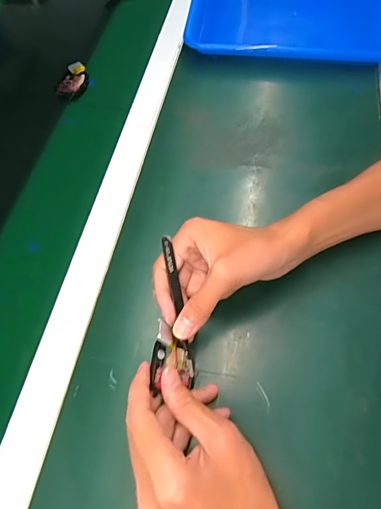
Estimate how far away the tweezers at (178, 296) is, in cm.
32.9
